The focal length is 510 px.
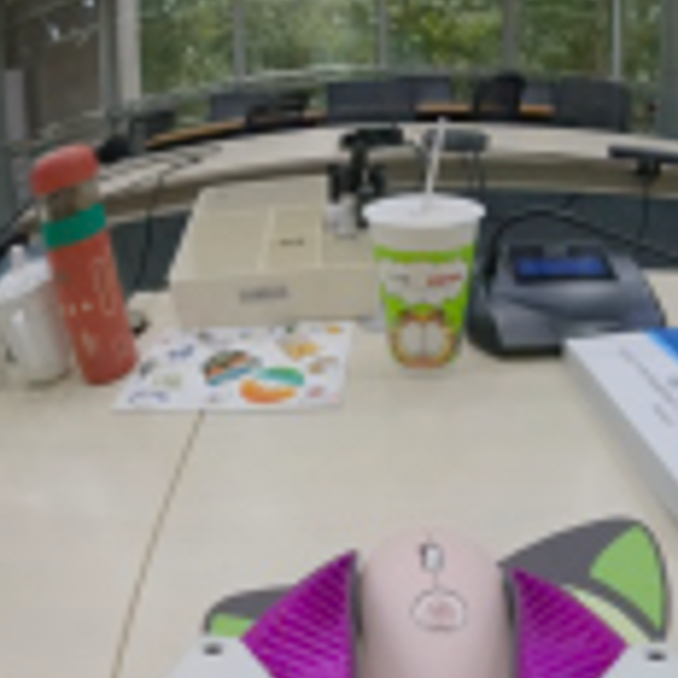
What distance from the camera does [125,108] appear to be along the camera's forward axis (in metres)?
4.502

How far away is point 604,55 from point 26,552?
595.7cm

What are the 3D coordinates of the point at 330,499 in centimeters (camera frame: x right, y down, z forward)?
(-0.8, 9.9, 31.0)

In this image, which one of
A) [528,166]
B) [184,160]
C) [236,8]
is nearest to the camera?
[528,166]

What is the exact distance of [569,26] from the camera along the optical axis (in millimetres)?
4213

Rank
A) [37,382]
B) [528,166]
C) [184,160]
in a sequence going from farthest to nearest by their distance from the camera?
[184,160] → [528,166] → [37,382]

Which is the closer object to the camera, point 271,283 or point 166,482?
point 166,482

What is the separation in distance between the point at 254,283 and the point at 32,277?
0.233 metres

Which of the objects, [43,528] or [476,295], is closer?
[43,528]

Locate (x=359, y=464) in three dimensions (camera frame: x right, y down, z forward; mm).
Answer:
(12, 84, 336)

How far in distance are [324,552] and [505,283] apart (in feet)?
1.019

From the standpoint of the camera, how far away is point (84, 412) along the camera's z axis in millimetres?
423

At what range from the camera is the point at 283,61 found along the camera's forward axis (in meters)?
4.497

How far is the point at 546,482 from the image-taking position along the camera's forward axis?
0.299 meters

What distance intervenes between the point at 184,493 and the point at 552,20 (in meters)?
5.626

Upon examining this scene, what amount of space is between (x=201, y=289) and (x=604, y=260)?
41.9 cm

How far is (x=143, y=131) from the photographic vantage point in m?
4.248

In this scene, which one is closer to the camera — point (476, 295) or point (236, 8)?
point (476, 295)

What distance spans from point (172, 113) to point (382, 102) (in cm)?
261.7

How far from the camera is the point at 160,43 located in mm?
4308

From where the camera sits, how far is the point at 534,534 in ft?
0.863

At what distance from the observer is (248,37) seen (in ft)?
14.315

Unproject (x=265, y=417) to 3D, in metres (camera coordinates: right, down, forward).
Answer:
(-0.058, 0.060, 0.392)
